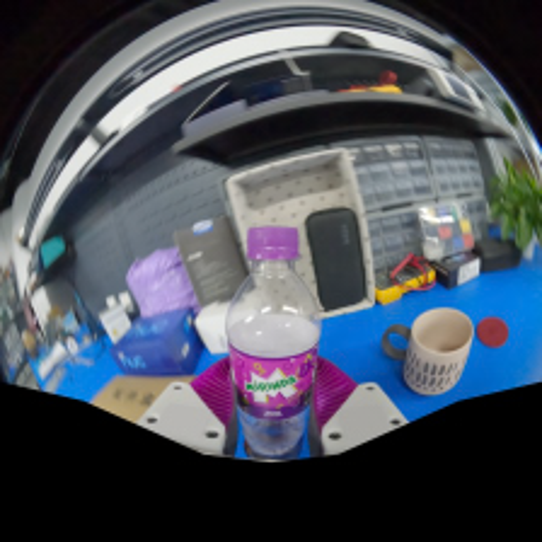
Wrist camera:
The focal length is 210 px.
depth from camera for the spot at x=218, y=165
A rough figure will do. The spot at x=218, y=165 sits about 25 inches away.
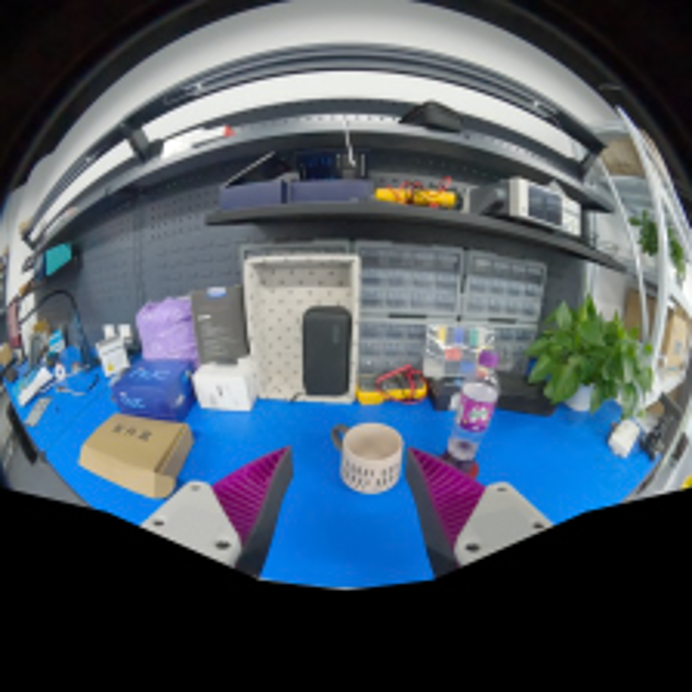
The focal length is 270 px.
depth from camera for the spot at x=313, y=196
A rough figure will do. The spot at x=313, y=196 sits about 21 inches away.
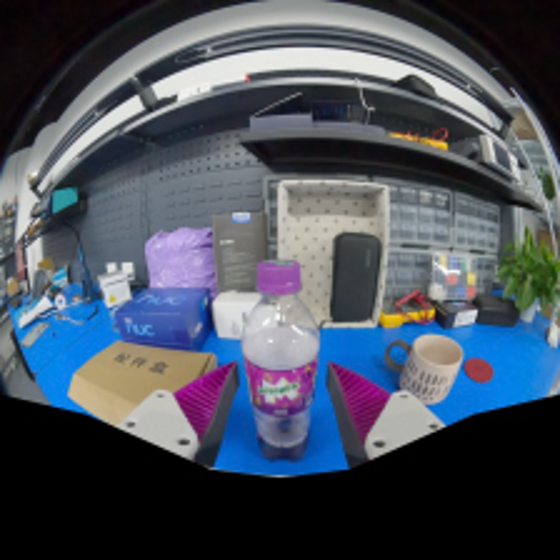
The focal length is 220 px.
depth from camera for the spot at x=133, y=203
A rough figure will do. The spot at x=133, y=203 sits about 30 inches away.
